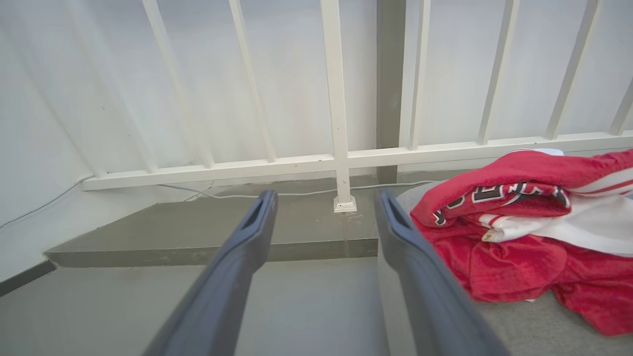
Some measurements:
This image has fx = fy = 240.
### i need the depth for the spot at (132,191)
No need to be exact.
89cm.

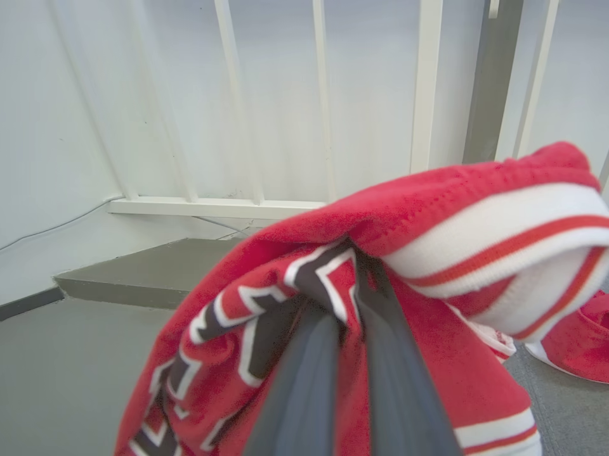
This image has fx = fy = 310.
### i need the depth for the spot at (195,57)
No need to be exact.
94cm.

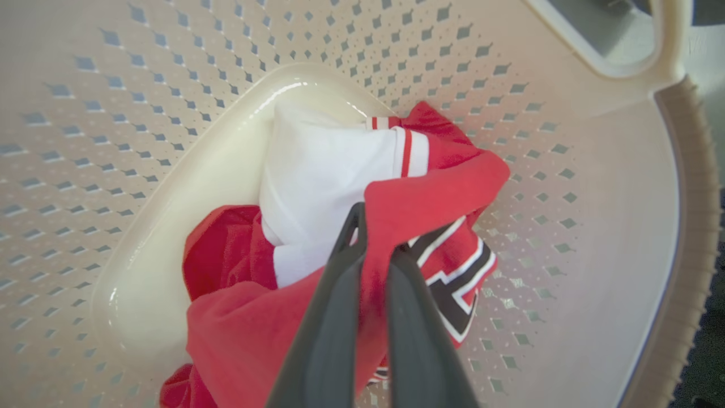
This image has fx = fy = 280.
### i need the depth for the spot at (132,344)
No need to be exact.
17cm.

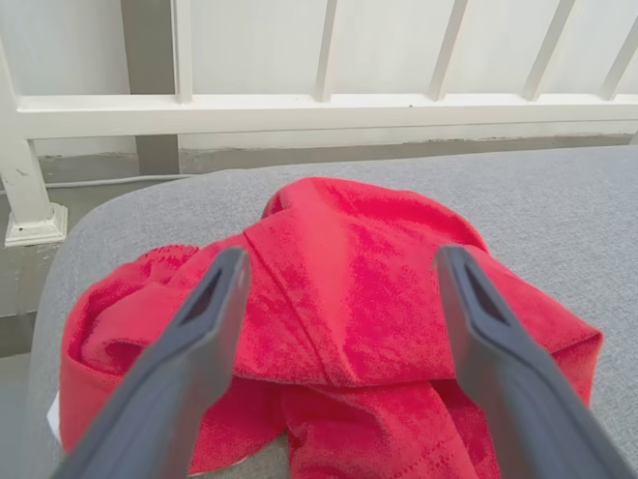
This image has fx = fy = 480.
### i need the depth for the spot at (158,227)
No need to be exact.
30cm.

